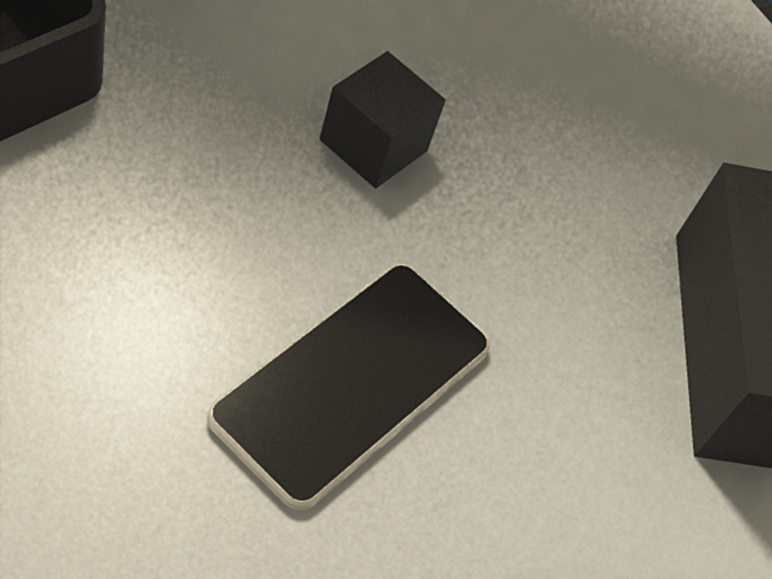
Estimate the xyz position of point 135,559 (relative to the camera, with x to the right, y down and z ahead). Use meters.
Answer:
(-0.114, 0.123, 0.618)

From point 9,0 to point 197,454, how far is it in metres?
0.308

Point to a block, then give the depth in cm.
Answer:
(381, 119), 73.6 cm

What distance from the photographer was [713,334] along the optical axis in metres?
0.711

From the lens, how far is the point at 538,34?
2.833 feet

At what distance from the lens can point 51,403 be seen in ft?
2.141

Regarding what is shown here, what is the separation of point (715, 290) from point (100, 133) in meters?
0.345

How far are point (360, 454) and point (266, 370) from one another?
0.064 m

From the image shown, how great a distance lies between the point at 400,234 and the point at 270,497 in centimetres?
17.8

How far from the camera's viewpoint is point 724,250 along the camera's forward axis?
71.5 centimetres

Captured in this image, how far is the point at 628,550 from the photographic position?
26.46 inches

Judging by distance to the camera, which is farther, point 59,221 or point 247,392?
point 59,221

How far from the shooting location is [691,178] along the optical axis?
821 mm

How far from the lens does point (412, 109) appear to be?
744 mm

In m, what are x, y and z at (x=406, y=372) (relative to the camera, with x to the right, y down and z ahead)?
(0.011, 0.042, 0.694)

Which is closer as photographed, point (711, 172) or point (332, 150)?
point (332, 150)

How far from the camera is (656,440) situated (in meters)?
0.711

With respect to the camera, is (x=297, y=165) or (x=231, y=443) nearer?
(x=231, y=443)
